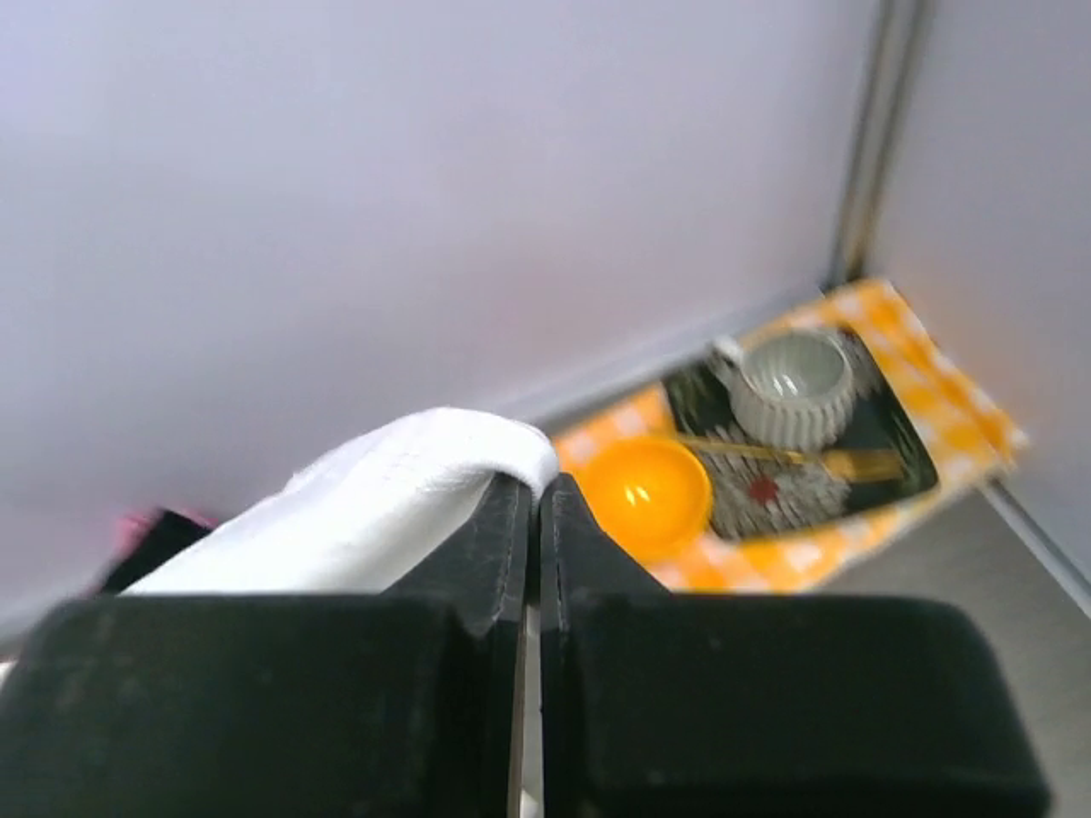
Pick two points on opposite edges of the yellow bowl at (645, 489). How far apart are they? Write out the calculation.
Actual size: about 11.0 cm
Edges: (609, 445), (691, 543)
Size in the image = sqrt((691 - 609)^2 + (543 - 445)^2) = 128 px
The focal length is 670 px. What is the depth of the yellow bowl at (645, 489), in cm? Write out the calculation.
Depth = focal length * actual size / size in the image = 670 * 11.0 / 128 = 57.6 cm
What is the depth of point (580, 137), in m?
0.501
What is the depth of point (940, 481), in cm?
55.2
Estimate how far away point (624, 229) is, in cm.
58.4
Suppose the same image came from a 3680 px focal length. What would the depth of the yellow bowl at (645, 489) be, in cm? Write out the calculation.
Depth = focal length * actual size / size in the image = 3680 * 11.0 / 128 = 316.2 cm
